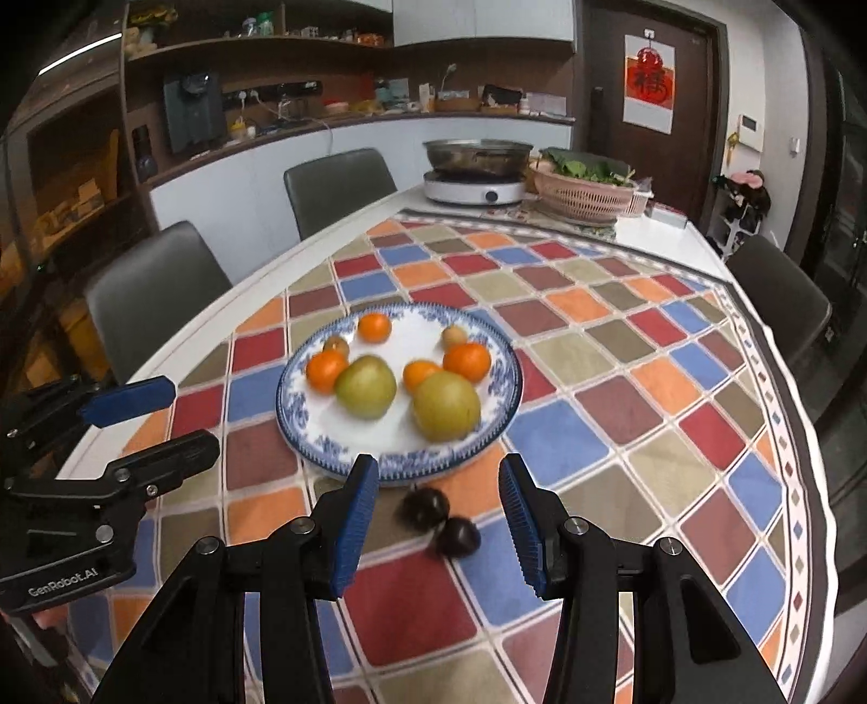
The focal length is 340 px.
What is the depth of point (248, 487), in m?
0.222
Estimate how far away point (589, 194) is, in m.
0.524
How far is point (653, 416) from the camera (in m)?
0.256
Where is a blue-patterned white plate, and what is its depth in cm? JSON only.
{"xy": [317, 426], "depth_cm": 25.5}
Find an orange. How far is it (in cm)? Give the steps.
Pixel: (467, 360)
Opposite edges: (448, 350), (489, 369)
Size in pixels = sqrt((489 - 448)^2 + (369 - 350)^2) = 45 px
Actual size: about 3.7 cm
Distance = focal length * actual size / size in pixels = 340 * 3.7 / 45 = 28.0 cm
